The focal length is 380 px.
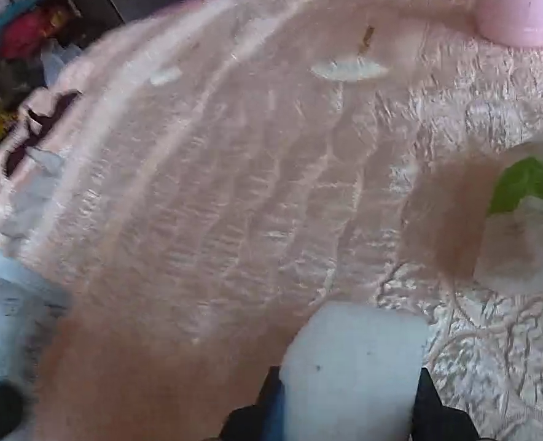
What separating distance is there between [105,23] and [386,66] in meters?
1.52

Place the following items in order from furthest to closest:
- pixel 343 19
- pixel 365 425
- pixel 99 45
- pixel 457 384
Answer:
1. pixel 99 45
2. pixel 343 19
3. pixel 457 384
4. pixel 365 425

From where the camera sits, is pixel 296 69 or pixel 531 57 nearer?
pixel 531 57

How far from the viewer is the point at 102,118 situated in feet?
1.40

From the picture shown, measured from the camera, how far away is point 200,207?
0.766ft

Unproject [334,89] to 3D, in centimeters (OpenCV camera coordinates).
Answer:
(4.2, -9.5, 25.8)

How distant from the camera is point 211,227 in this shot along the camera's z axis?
21.6 cm

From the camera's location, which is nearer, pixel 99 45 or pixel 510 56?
pixel 510 56

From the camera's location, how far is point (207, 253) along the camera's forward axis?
0.671 ft

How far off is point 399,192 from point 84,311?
20.8 cm

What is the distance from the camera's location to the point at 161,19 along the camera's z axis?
800 millimetres

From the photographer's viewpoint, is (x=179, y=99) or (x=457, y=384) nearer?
(x=457, y=384)

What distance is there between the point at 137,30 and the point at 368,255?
915mm

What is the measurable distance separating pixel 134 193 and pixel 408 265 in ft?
0.71

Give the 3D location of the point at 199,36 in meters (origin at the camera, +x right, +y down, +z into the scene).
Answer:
(-0.116, -0.275, 0.512)

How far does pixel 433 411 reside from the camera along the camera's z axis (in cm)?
8.0

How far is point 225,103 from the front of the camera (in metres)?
0.31

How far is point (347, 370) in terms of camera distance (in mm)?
95

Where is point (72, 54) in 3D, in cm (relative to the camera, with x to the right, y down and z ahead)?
(-84.5, -70.5, 130.3)

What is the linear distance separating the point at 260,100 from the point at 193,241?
0.443ft

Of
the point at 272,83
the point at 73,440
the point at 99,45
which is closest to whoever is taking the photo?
the point at 73,440

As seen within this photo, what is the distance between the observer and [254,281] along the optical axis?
0.18 metres

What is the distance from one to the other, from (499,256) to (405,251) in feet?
0.15
